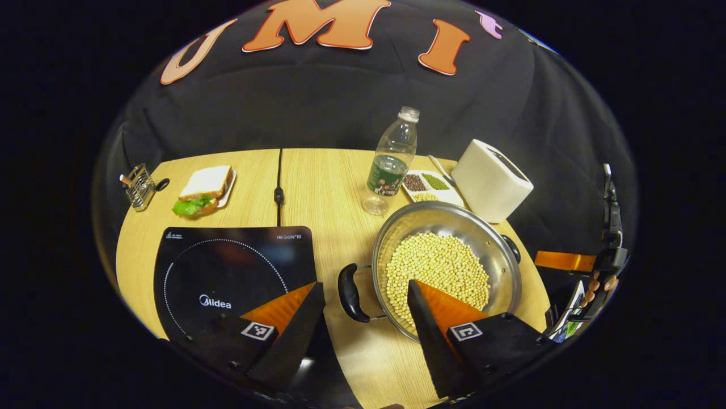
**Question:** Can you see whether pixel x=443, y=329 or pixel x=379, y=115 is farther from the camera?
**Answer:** Pixel x=379, y=115.

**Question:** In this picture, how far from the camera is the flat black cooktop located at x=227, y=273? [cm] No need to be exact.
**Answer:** 16 cm.

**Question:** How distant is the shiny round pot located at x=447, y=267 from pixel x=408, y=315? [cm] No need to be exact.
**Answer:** 13 cm.

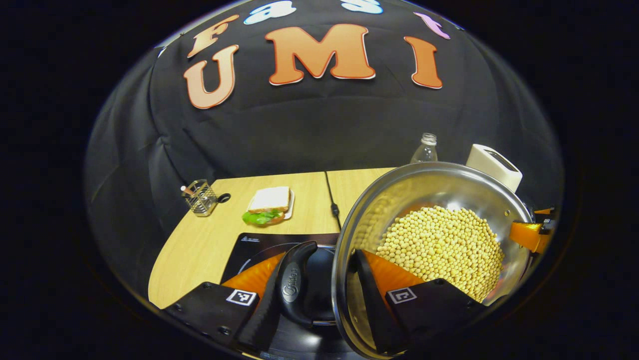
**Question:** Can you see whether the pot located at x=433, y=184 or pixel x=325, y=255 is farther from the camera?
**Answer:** Pixel x=325, y=255.

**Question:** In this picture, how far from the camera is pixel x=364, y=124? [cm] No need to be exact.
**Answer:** 54 cm.

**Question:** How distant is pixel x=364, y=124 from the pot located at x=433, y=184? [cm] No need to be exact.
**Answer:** 44 cm.

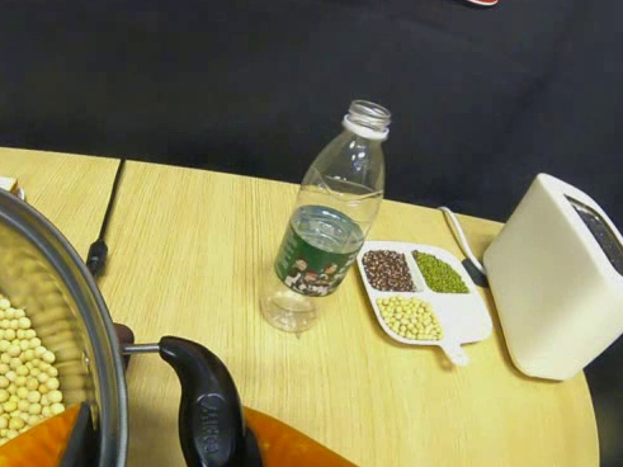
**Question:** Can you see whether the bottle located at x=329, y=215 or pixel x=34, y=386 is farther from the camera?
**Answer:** The bottle located at x=329, y=215.

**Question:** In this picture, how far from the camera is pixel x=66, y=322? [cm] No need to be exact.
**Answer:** 14 cm.

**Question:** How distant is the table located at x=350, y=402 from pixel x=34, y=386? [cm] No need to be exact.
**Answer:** 26 cm.

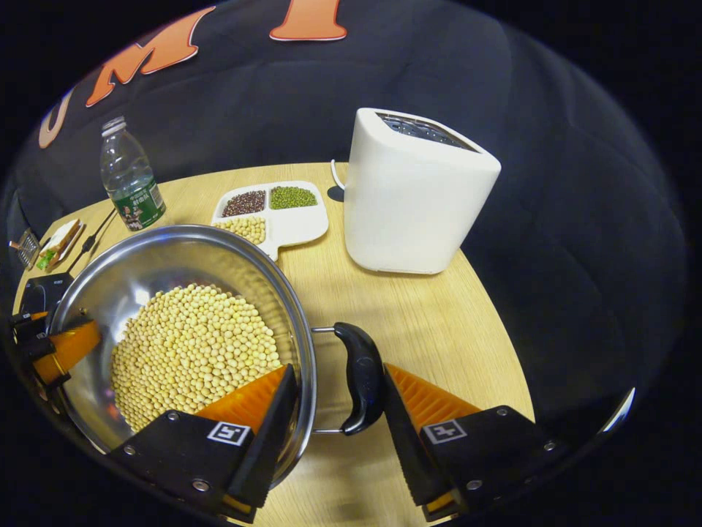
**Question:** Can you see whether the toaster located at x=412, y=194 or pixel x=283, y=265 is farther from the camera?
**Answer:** Pixel x=283, y=265.

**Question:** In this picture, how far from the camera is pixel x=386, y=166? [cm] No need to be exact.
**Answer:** 16 cm.

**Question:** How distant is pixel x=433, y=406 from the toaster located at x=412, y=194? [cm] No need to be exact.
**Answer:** 16 cm.

